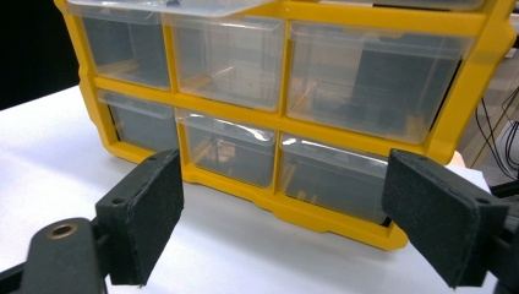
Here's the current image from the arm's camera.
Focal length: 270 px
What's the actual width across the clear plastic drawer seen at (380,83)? 80 millimeters
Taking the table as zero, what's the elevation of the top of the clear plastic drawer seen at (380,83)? 196 millimeters
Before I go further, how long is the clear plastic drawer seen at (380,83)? 114 millimeters
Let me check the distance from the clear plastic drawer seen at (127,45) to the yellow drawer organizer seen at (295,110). 194 millimeters
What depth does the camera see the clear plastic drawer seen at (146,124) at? 338 millimeters
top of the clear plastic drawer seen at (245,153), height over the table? 99 millimeters
